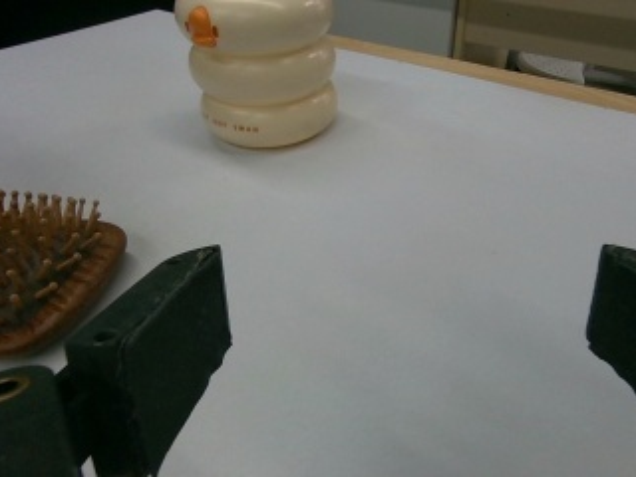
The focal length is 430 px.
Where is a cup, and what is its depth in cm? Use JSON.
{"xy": [261, 74], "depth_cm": 27.3}
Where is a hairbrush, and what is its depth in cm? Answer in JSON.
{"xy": [22, 271], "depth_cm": 18.7}
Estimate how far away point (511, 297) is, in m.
0.204
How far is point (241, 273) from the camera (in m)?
0.218
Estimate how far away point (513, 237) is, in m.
0.237
